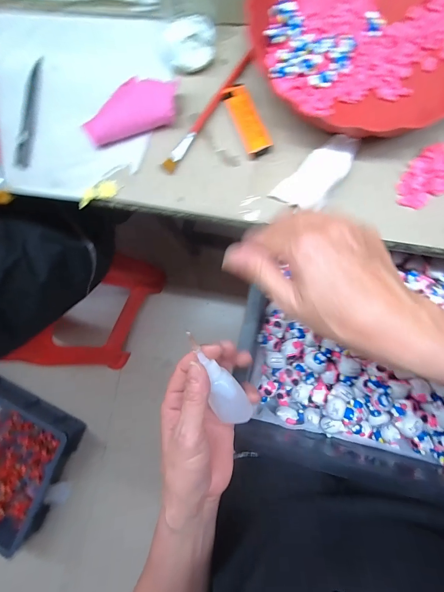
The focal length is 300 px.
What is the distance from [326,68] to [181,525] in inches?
17.18

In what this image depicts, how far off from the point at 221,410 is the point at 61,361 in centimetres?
84.3

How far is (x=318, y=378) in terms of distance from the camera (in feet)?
1.206

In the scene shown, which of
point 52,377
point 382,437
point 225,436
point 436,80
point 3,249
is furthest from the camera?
point 52,377

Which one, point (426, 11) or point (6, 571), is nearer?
point (426, 11)

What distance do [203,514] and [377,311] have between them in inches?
8.23

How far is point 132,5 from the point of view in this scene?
34.0 centimetres

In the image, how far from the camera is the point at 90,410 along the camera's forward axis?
3.495 ft

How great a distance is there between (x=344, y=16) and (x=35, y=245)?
0.515m

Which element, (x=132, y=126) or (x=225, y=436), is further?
(x=132, y=126)

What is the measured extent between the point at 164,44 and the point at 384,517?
1.716 feet

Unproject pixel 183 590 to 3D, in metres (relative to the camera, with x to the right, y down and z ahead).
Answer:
(-0.033, 0.250, 0.255)

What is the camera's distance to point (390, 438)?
0.343 metres

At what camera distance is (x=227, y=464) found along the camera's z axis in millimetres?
256

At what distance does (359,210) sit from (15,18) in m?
0.473

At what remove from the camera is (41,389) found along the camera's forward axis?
3.386ft

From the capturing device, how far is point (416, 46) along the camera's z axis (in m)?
0.296

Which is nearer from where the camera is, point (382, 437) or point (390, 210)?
point (390, 210)

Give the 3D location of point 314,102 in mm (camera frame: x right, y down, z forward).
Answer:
(96, -201, 312)

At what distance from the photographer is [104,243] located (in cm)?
59.3

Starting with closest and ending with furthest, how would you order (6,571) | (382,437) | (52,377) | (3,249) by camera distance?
1. (382,437)
2. (3,249)
3. (52,377)
4. (6,571)

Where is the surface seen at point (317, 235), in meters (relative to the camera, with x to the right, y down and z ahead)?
(0.057, -0.036, 0.177)

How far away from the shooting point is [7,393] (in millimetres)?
1046
